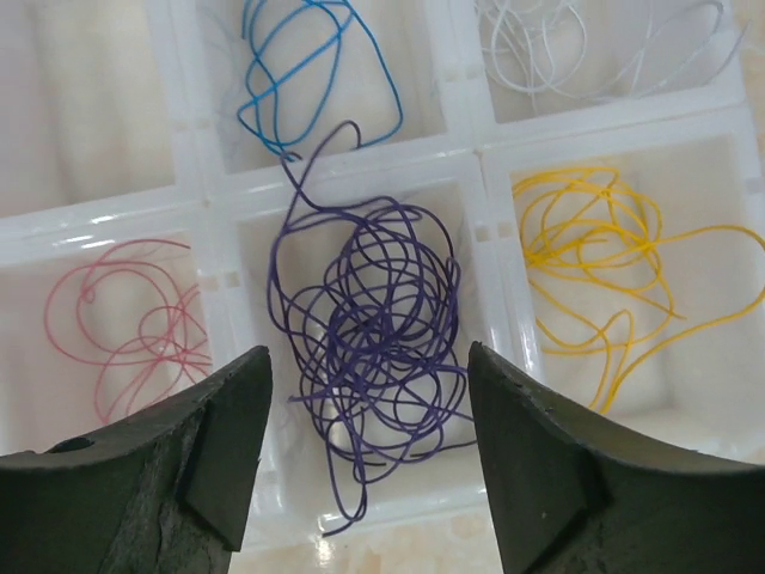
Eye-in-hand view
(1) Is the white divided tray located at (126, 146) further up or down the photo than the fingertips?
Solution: up
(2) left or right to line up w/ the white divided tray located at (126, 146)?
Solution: left
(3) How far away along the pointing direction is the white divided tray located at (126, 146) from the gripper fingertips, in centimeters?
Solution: approximately 16.5 centimeters
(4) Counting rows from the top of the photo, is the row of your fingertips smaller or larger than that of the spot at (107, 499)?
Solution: smaller
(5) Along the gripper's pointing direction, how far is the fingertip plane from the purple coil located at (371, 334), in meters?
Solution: approximately 0.076 meters
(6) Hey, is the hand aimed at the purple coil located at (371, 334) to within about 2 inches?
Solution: no
